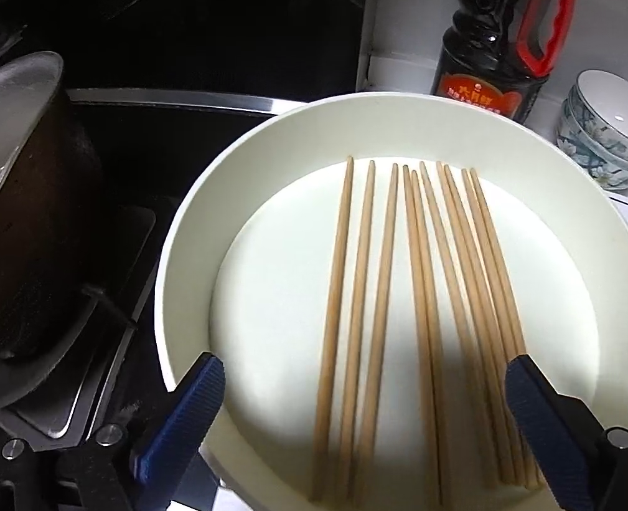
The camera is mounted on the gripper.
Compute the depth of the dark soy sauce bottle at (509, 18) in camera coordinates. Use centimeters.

22.2 cm

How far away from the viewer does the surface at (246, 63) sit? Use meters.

0.338 m

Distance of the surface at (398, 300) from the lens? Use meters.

0.229 m

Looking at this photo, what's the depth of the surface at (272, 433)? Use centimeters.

18.7 cm

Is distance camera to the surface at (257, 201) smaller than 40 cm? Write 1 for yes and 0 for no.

1

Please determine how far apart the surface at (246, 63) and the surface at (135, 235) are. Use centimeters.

19.3 cm

